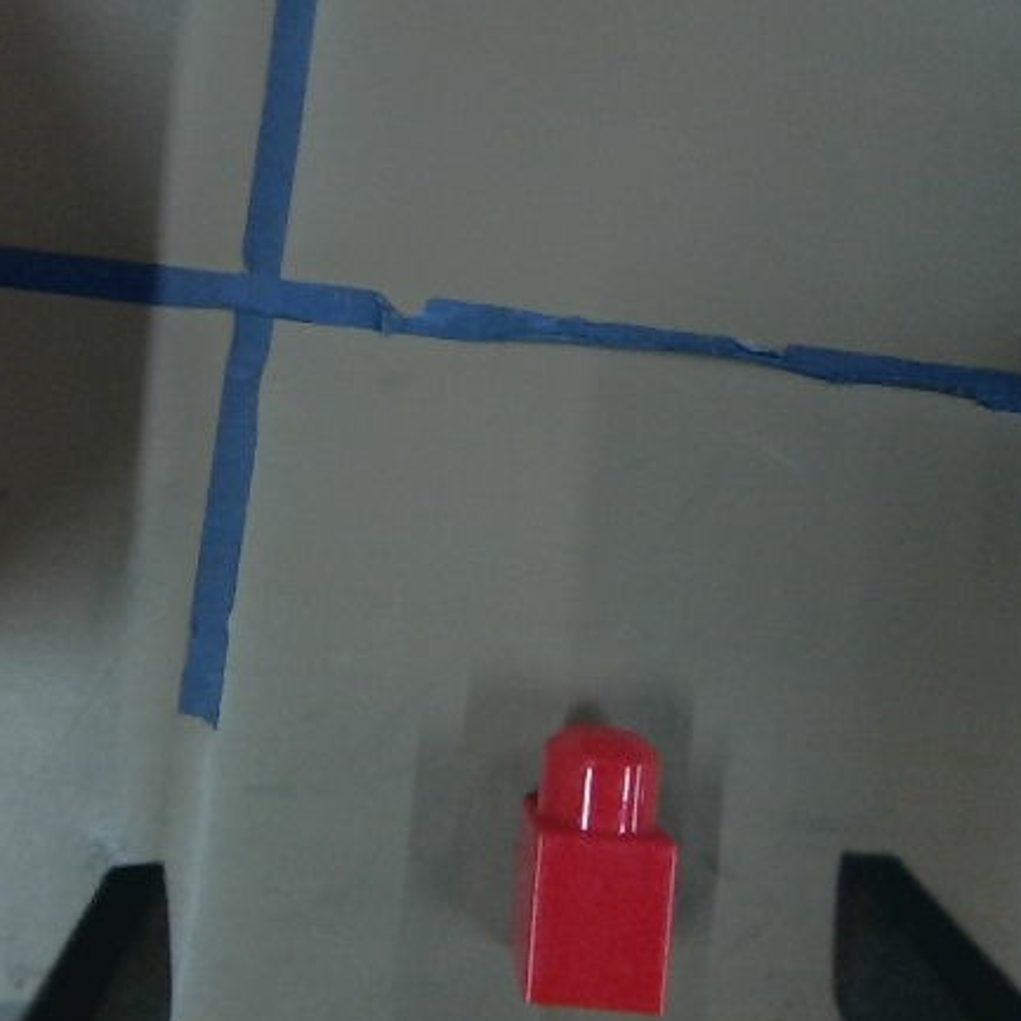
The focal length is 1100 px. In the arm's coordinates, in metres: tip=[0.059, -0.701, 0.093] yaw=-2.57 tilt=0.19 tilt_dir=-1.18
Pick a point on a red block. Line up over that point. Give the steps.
Red block: at (595, 878)
Going straight down, the gripper lands at: (452, 758)
Gap right in the image ≈ 0.029 m
Gap up in the image ≈ -0.022 m
Image right, in the arm's axes = (cos(yaw), sin(yaw)) = (cos(-2.57), sin(-2.57)) = (-0.841, -0.541)
Image up, in the arm's axes = (-sin(yaw), cos(yaw)) = (0.541, -0.841)
Move = gap right · image right + gap up · image up = 0.029 · (-0.841, -0.541) + (-0.022) · (0.541, -0.841) = (-0.036, 0.003) m
Target = tip + move = (0.059, -0.701) + (-0.036, 0.003) = (0.023, -0.698) m
Length of the move = √((-0.036)² + 0.003²) = 0.036 m
Lined up to begin with (within 0.02 m)? 0.036 ≥ 0.02, so no
